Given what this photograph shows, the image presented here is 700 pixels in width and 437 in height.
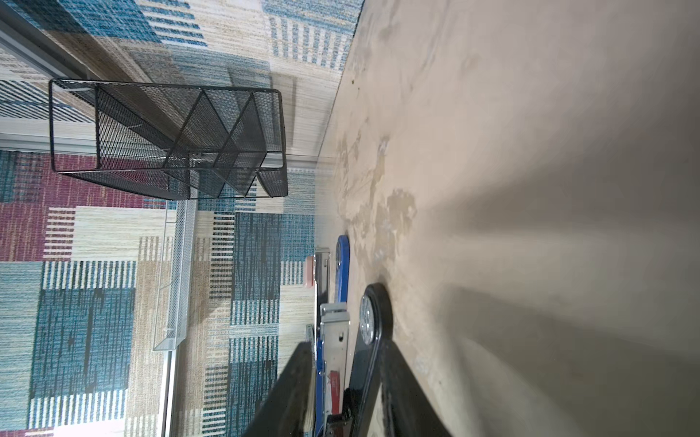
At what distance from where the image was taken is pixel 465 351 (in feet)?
0.273

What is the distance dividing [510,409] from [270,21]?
38.5 centimetres

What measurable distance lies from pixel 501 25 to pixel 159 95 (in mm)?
586

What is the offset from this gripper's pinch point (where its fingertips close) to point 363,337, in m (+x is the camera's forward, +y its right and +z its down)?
(0.071, 0.012, 0.026)

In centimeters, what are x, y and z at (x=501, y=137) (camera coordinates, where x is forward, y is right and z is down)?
(7.1, 4.5, -2.1)

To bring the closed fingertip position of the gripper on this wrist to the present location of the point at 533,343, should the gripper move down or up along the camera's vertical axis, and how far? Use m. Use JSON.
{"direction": "up", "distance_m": 0.021}

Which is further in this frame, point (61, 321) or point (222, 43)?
point (61, 321)

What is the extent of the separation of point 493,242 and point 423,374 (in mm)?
69

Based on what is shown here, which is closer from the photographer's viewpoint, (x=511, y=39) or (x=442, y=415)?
(x=511, y=39)

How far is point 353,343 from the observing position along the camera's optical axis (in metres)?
0.235

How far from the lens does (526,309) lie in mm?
62

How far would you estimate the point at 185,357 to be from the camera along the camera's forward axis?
71.1cm

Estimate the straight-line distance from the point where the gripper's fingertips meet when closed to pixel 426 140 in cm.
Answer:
9.2

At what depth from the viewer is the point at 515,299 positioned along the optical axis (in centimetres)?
6.5

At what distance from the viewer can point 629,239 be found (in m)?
0.043

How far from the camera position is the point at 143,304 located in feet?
2.281

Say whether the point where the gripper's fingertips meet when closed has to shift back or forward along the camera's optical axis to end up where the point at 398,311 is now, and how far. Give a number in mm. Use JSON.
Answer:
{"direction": "forward", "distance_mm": 43}

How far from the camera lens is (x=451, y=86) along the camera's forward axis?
9.4cm

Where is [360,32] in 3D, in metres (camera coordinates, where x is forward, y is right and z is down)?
(0.235, 0.013, -0.165)

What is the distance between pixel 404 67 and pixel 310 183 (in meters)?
0.703

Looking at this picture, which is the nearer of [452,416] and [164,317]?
[452,416]

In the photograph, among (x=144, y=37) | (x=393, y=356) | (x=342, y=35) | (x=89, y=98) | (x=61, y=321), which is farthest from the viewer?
(x=61, y=321)

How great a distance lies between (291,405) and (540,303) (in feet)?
0.218

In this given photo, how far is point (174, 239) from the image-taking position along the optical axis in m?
0.694

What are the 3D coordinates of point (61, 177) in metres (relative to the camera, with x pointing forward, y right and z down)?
(0.676, -0.787, -0.101)

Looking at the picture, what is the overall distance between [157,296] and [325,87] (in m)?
0.718

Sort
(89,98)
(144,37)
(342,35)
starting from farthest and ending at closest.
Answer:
(89,98), (144,37), (342,35)
